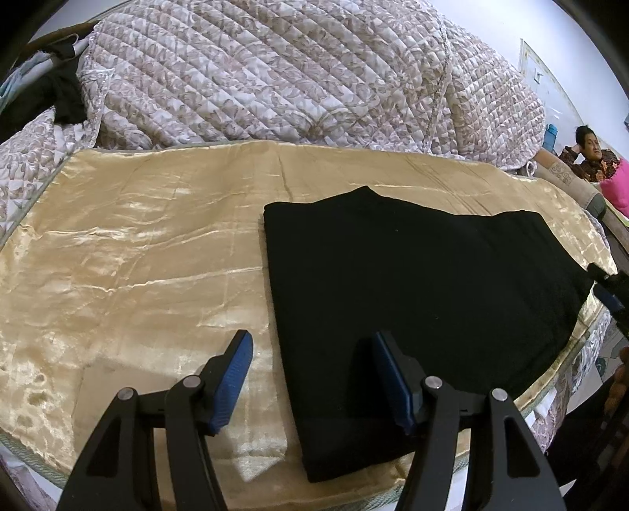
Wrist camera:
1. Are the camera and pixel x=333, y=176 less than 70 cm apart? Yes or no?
yes
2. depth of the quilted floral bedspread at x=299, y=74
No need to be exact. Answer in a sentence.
The quilted floral bedspread at x=299, y=74 appears at a camera distance of 36 cm.
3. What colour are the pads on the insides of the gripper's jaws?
Dark blue
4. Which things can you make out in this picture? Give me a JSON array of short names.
["black folded cloth", "gold satin sheet", "quilted patterned bedspread", "black gripper jaws with blue pads", "pile of clothes", "person in the background", "bright pink item"]
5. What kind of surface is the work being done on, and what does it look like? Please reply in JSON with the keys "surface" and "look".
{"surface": "a flat area covered with fabric, like a bed", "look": "shiny, gold and slightly wrinkled"}
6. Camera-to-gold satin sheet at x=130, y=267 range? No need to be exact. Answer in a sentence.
In camera coordinates, the gold satin sheet at x=130, y=267 has a depth of 16 cm.
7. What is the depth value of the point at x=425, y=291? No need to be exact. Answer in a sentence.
The point at x=425, y=291 has a depth from the camera of 15 cm.
